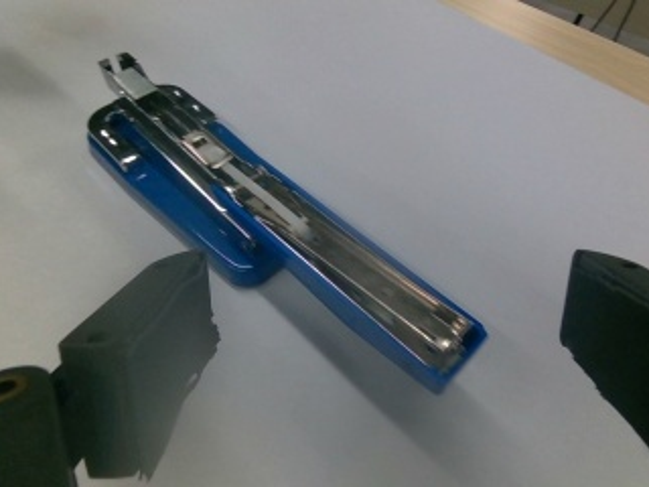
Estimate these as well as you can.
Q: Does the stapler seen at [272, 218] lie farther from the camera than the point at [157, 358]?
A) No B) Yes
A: B
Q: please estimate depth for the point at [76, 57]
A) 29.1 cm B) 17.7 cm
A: A
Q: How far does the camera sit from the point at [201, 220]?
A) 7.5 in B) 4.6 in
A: A
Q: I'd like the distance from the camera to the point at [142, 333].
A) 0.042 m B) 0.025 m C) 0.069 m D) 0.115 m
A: C
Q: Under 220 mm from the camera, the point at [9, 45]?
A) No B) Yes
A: A
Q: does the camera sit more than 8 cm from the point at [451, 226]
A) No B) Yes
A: B
